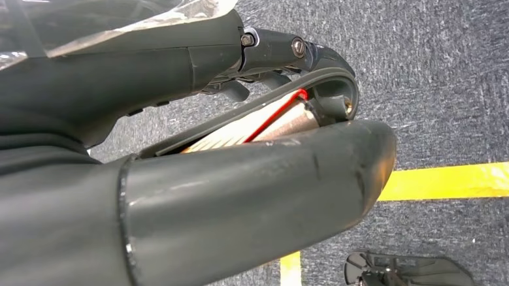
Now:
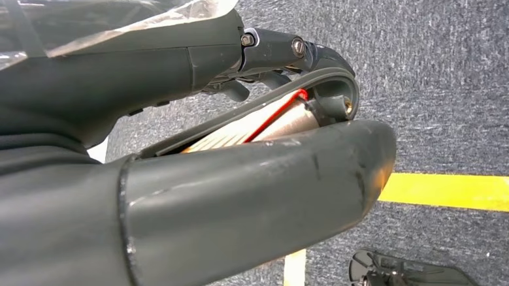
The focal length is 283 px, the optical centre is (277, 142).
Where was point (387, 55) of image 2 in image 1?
[358, 61]
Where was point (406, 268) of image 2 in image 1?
[399, 264]
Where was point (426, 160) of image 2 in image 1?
[406, 157]
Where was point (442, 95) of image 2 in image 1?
[413, 94]
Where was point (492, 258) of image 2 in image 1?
[478, 244]
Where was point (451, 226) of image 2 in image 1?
[437, 218]
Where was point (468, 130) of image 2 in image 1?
[440, 124]
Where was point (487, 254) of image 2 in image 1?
[473, 241]
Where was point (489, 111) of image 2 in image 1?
[457, 105]
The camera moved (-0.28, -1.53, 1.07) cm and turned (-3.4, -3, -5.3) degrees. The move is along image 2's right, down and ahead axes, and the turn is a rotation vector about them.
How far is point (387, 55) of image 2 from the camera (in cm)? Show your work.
Match in image 1: (358, 61)
Lens distortion: small
Corrected for the turn = (358, 61) rotated by (3.4, 3, 5.3) degrees = (384, 50)
Disparity in y = 50 − 55 = -5 px, too small to triangulate
Depth by eye ≈ 69.2 cm
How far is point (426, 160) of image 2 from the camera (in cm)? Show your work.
Match in image 1: (406, 157)
Lens distortion: small
Corrected for the turn = (406, 157) rotated by (3.4, 3, 5.3) degrees = (423, 153)
Disparity in y = 153 − 160 = -7 px, too small to triangulate
Depth by eye ≈ 61.9 cm
